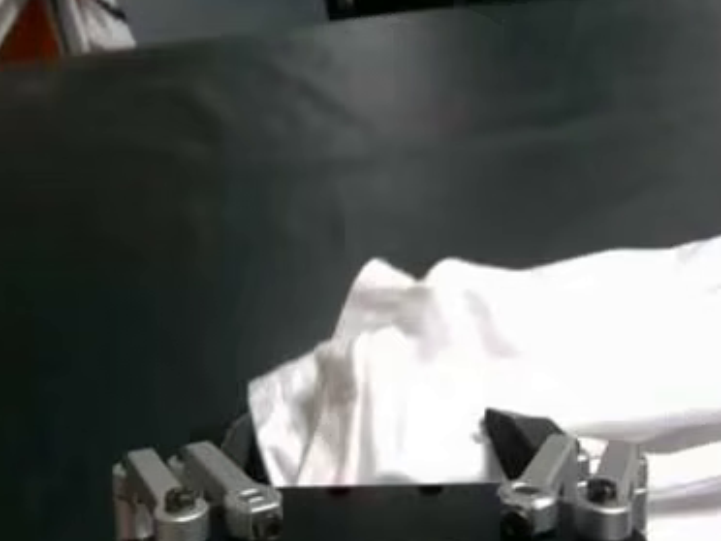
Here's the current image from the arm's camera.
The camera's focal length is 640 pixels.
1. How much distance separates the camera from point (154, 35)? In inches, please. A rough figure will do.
99 inches
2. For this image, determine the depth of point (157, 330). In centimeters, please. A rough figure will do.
29 centimeters
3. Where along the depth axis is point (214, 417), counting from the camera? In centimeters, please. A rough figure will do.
26 centimeters
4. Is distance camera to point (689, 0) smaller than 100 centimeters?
yes
